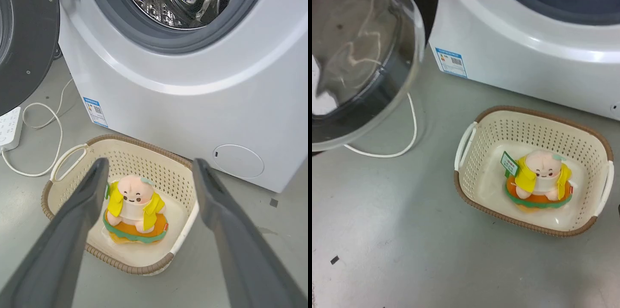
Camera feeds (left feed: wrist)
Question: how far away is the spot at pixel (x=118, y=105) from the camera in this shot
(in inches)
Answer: 22.4 inches

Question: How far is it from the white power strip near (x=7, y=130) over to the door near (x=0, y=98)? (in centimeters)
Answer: 41.2 centimeters

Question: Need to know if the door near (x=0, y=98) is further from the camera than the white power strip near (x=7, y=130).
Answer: No

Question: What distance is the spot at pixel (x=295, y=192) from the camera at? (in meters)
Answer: 0.520 meters

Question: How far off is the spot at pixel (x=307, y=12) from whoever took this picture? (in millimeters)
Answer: 253 millimeters

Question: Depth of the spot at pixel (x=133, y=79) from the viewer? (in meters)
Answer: 0.476 meters

